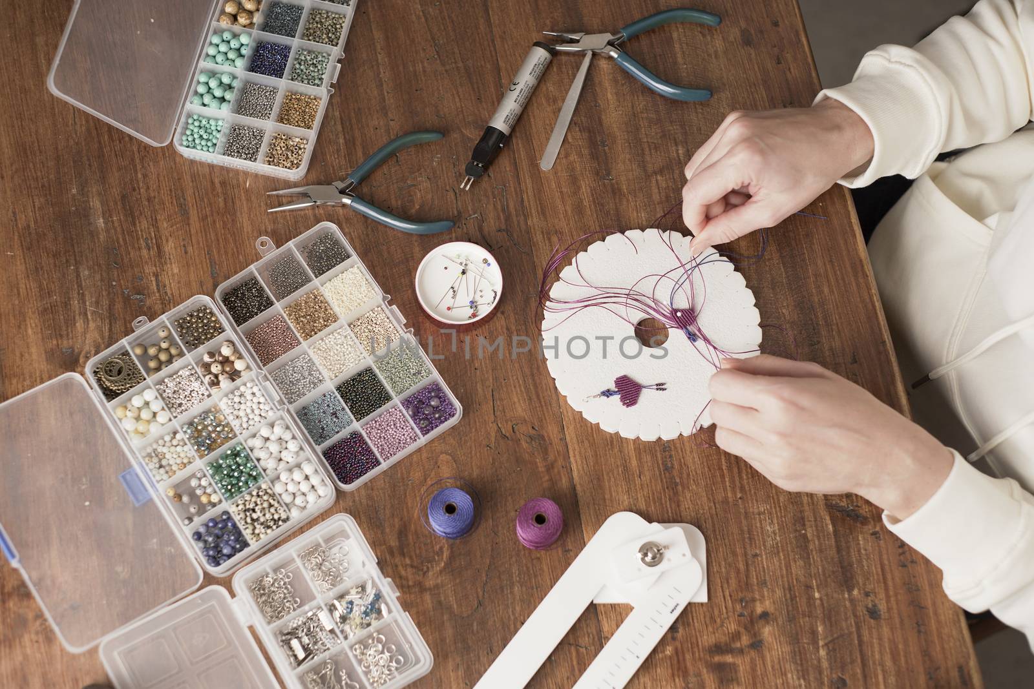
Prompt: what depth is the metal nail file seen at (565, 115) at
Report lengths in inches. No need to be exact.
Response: Roughly 26 in.

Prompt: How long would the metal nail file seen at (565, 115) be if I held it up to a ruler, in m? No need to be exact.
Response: Roughly 0.09 m.

